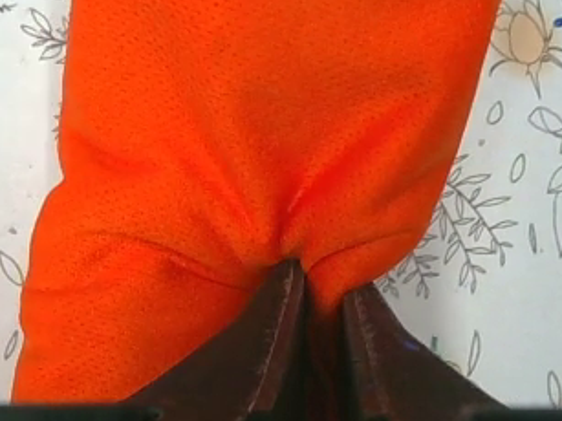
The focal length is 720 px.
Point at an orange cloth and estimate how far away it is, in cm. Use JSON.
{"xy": [284, 6], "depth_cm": 11.7}
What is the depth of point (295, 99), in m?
0.123
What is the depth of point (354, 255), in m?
0.131
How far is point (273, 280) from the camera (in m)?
0.132
